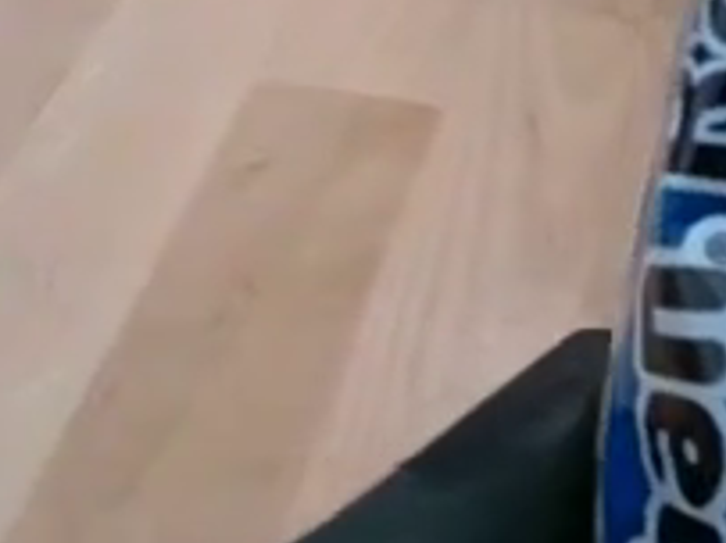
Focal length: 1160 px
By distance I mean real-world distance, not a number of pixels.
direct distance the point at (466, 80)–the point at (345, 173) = 4.3 centimetres
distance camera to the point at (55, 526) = 23.7 centimetres
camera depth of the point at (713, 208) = 7.1 centimetres
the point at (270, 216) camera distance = 27.8 centimetres
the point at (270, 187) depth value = 28.4 centimetres
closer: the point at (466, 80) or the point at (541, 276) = the point at (541, 276)
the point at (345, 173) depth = 28.4 centimetres
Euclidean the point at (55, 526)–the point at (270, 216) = 8.0 centimetres
